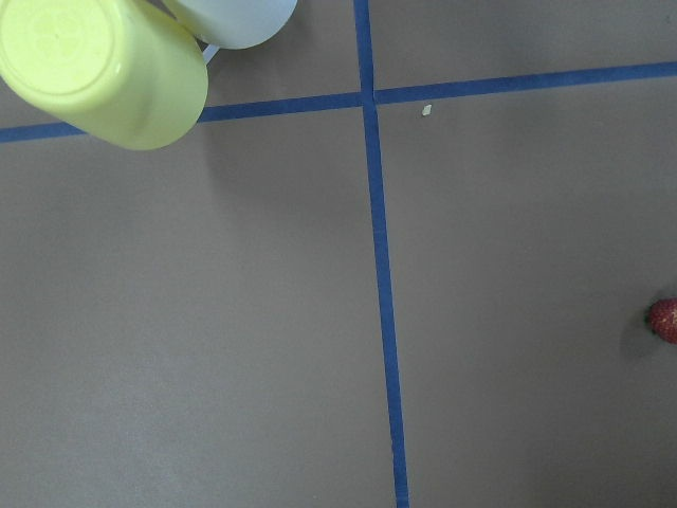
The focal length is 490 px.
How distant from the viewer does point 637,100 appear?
0.333m

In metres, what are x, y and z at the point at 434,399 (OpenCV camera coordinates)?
(0.071, 0.106, 0.366)

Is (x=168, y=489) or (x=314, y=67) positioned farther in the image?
(x=168, y=489)

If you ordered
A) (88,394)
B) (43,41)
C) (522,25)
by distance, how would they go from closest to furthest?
(43,41) < (522,25) < (88,394)

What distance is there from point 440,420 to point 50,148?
34.5 centimetres

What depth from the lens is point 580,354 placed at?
0.359m

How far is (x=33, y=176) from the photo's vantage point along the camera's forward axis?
0.350 m

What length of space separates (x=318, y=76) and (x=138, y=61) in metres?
0.160

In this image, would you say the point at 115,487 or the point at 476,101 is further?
the point at 115,487

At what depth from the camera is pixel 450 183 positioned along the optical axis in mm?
344

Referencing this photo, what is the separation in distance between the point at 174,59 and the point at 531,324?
288mm

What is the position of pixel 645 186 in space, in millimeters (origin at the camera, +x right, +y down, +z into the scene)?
(213, -49, 341)

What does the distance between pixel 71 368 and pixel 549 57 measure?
0.409 metres

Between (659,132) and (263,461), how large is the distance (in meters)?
0.370

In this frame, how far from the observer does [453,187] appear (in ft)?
1.131

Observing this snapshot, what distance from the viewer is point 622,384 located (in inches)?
14.22

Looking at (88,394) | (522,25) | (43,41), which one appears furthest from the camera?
(88,394)

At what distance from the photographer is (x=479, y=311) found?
35.6 cm

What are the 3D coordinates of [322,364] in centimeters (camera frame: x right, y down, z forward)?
(-1.3, 8.0, 36.5)

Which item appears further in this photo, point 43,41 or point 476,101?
point 476,101

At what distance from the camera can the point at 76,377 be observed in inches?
14.59

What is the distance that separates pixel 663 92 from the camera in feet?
1.090

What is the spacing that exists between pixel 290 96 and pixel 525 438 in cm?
30.3
